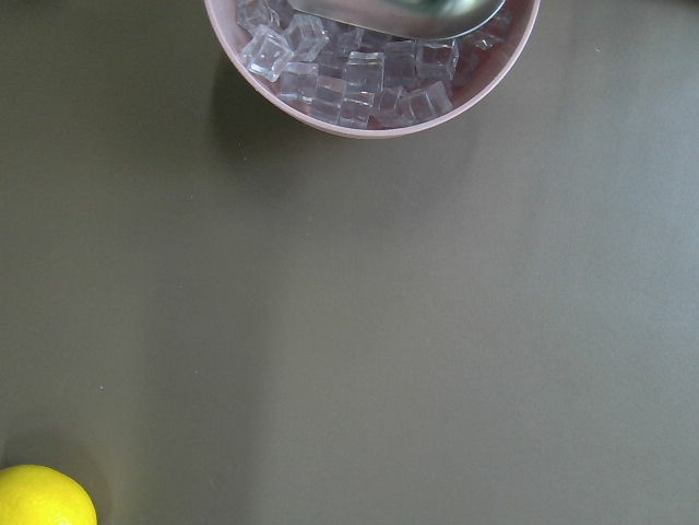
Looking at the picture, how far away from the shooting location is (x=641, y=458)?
1.270 ft

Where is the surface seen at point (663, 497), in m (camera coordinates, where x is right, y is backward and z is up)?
(0.241, -0.387, -0.182)

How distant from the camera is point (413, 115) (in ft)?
1.058

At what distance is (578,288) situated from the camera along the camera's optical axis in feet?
1.268

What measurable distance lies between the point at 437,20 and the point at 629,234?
224 millimetres

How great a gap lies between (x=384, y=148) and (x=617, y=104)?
183 millimetres

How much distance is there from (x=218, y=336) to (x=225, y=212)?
0.093 m

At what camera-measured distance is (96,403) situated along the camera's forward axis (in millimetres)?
375

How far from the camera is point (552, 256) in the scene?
386 mm

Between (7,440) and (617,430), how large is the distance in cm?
46.0

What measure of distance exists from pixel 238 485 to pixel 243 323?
0.121 m

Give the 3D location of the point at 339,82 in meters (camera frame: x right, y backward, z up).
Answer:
(-0.008, -0.330, 0.117)

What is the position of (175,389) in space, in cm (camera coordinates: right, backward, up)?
(-13.1, -37.7, -9.6)

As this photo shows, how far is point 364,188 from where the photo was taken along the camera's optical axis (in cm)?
38.2

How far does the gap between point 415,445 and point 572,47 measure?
0.327m

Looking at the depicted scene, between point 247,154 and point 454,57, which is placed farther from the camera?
point 247,154

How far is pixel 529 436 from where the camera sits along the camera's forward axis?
0.385 meters

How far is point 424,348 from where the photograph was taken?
1.255ft

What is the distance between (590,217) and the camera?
0.387 metres

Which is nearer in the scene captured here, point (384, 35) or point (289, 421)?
point (384, 35)
